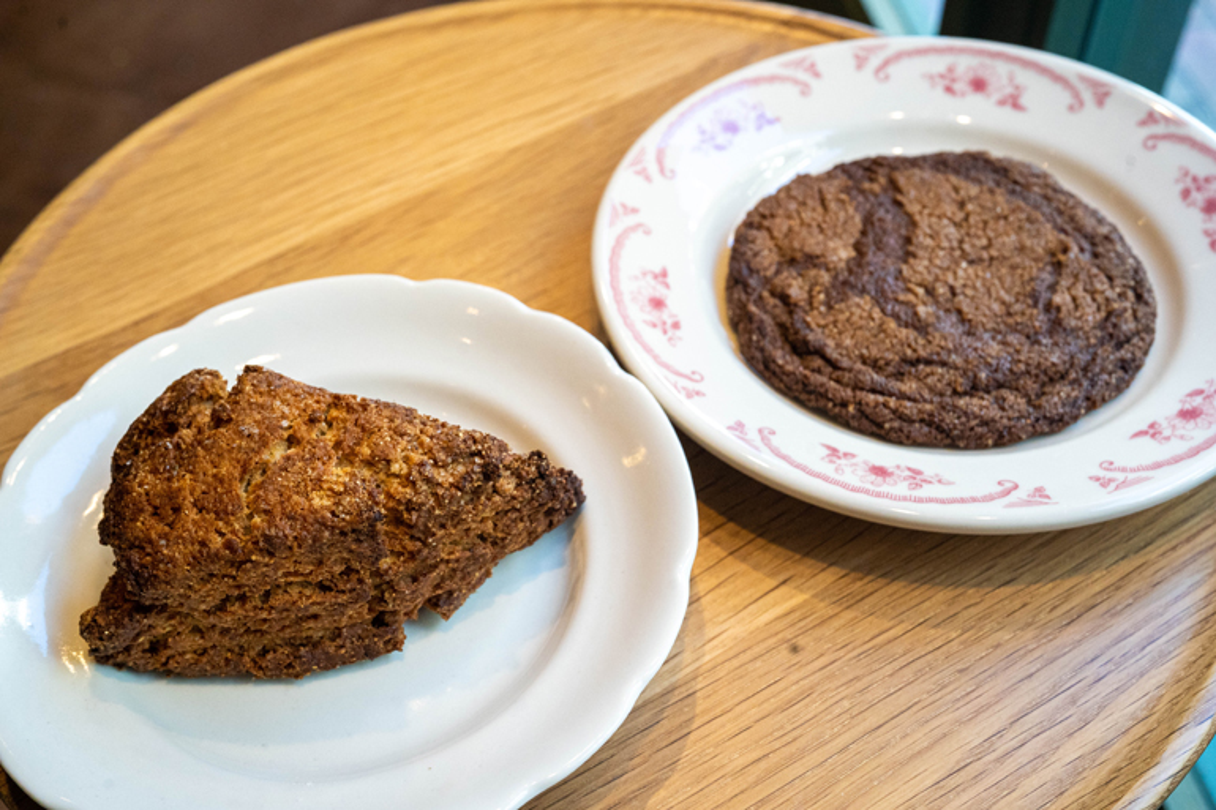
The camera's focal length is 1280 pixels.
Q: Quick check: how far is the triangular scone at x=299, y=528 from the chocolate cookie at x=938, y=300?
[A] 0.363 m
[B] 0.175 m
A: [B]
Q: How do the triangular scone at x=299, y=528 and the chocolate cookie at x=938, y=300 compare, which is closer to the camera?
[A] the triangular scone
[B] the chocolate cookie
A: [A]
